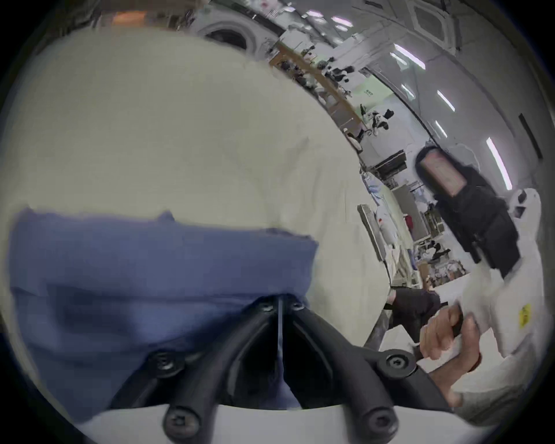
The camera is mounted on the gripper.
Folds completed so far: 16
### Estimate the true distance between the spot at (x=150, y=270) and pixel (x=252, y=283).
72mm

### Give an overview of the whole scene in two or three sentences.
A dark gripper reaches in over blue fabric lying on a large, pale tabletop. On the right, a person's hand is near a white and black device, and behind it is a busy indoor space with cluttered work surfaces. Long bright lights run across the ceiling, and a front-loading machine with a round door stands beyond the table.

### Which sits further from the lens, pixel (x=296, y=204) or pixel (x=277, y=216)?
pixel (x=296, y=204)

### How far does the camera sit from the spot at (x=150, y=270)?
77mm

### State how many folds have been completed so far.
So far, 16 folds have been completed.

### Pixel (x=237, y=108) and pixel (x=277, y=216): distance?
201mm

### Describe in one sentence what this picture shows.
A wide-angle wrist camera view shows a black gripper over a blue piece of fabric on a pale table, with a person's hand and a cluttered workshop-like room off to the right.

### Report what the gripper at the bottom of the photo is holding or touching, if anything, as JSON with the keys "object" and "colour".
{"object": "cloth", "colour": "blue"}

